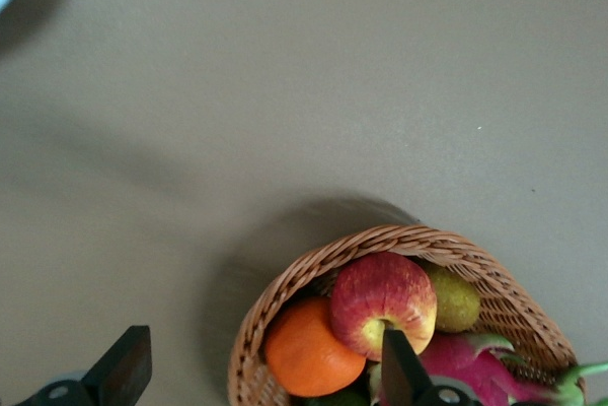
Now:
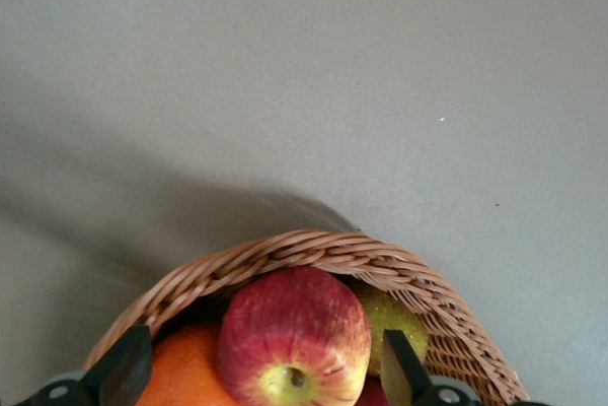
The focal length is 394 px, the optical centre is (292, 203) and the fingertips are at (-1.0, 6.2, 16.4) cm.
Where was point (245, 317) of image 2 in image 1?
[350, 287]
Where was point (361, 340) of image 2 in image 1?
[430, 298]
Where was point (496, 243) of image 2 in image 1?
[534, 221]
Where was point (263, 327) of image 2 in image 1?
[364, 293]
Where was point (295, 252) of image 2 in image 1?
[377, 242]
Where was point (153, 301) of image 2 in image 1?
[284, 283]
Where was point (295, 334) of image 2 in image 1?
[386, 295]
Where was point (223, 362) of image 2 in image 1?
[337, 318]
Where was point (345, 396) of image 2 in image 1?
[422, 335]
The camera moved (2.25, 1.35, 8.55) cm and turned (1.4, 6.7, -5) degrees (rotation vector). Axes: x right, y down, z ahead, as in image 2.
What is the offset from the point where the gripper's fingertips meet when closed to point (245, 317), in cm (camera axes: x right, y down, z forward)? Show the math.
Match in image 1: (350, 287)
Lens distortion: small
With the camera's turn undone = (350, 287) rotated by (-1.4, -6.7, 5) degrees = (296, 299)
Parallax in x = 296 − 245 = 51 px
Pixels from centre = 296 − 292 = 4 px
Depth = (focal length × move right − pixels from centre × move ahead) / parallax = (394 × 2.25 − 4 × 8.55) / 51 = (886.5 − 34.2) / 51 = 852.3 / 51 = 16.7 cm
Right of the camera = (x − centre x) × depth / focal length = (245 − 292) × 16.7 / 394 = -2.0 cm
Down from the camera = (y − centre y) × depth / focal length = (317 − 203) × 16.7 / 394 = 4.8 cm
Offset = (right, down, depth) − fingertips = (-2.0, 4.8, 16.7) − (-1.0, 6.2, 16.4) = (-1.0, -1.4, 0.3) cm
Between the fingers? maybe
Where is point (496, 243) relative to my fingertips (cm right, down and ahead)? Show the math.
Match in image 1: (534, 221)
Lens distortion: small, but there's too little parallax to triangulate reliably
Depth ≈ 30.0 cm
Right of the camera ≈ 15.7 cm
Down from the camera ≈ 3.0 cm
Offset = (right, down, depth) − fingertips = (15.7, 3.0, 30.0) − (-1.0, 6.2, 16.4) = (16.7, -3.2, 13.6) cm
Between the fingers? no
